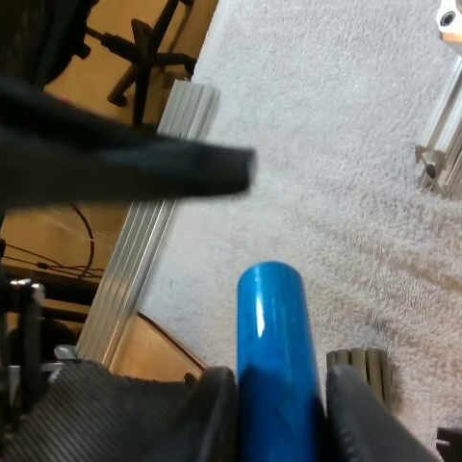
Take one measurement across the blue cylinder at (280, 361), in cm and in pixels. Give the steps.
True size: about 1.6 cm
Edges: (238, 362), (315, 361)
Size in the image = sqrt((315 - 238)^2 + (362 - 361)^2) = 77 px
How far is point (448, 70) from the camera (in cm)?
41.3
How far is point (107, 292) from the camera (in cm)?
70.0
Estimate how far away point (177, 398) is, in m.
0.101
